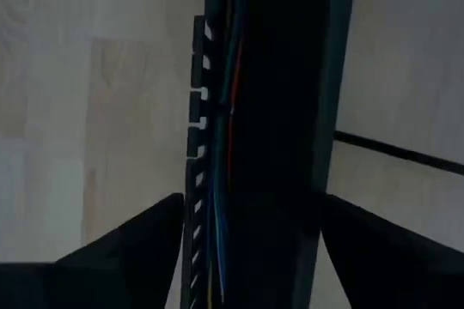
How far are the tips of the gripper jaws from the black strip near <434, 162>? -> ~108 mm
